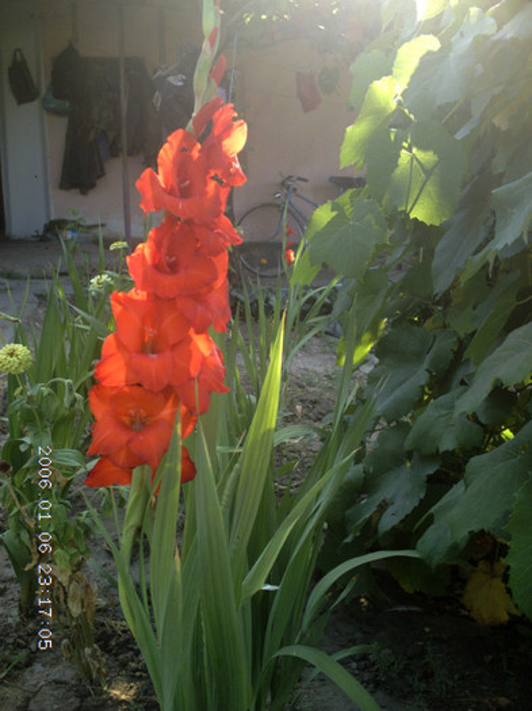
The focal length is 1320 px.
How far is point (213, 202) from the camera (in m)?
1.40
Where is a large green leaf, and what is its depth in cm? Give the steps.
Location: (255, 461)
Endpoints: (236, 577), (282, 325)
Size in pixels = √((282 − 236)² + (577 − 325)²) = 256 px
Actual size ≈ 28.6 cm
Depth = focal length × actual size ÷ size in pixels = 1320 × 28.6 ÷ 256 = 147.5 cm
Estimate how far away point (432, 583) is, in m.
1.73
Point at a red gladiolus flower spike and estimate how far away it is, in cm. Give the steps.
Location: (172, 302)
Endpoints: (127, 481), (213, 34)
Size in pixels = √((213 − 127)² + (481 − 34)²) = 455 px
Actual size ≈ 48.3 cm
Depth = focal length × actual size ÷ size in pixels = 1320 × 48.3 ÷ 455 = 140.1 cm
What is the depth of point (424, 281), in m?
1.71
